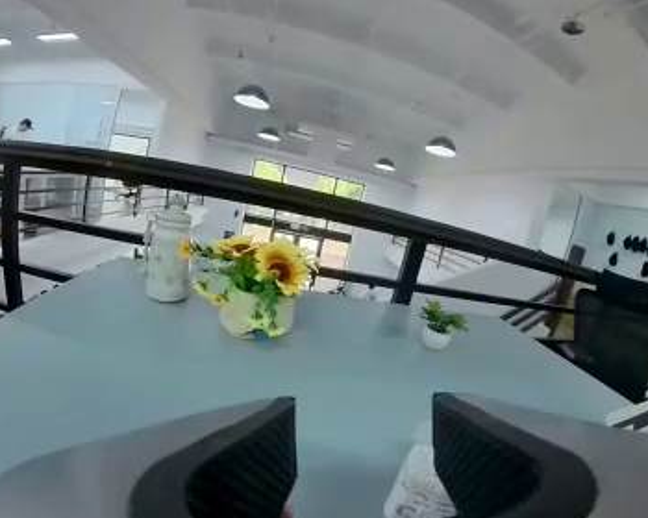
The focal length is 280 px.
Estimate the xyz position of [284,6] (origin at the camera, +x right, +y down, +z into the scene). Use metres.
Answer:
(-0.706, -3.669, 3.318)

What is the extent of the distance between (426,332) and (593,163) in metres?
4.262

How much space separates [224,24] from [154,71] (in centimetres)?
137.5

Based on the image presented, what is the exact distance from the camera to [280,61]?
4525mm

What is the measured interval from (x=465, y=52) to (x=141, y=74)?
4658 mm

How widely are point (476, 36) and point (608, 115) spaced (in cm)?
214.8

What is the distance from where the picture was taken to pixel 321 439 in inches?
10.65

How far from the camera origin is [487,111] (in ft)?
14.684

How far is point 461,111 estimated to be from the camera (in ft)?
15.480

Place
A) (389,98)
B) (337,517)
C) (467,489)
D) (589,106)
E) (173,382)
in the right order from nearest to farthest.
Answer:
(467,489)
(337,517)
(173,382)
(589,106)
(389,98)

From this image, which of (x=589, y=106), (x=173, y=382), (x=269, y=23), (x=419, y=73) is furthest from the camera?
(x=419, y=73)

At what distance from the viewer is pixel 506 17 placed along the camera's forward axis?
7.733ft

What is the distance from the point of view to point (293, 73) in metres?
4.743

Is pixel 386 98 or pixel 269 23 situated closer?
pixel 269 23

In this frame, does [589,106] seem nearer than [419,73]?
Yes

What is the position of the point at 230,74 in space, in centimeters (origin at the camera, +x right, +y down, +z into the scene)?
(-201.2, -375.4, 515.6)

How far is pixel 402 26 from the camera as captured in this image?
326.1cm

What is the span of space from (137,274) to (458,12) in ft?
14.437

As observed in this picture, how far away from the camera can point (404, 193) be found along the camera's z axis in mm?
6350

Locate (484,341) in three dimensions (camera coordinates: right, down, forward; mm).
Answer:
(403, 213, 624)

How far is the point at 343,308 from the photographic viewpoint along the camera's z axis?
680 millimetres

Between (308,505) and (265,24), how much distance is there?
207.89 inches

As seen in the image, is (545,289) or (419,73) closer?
(545,289)
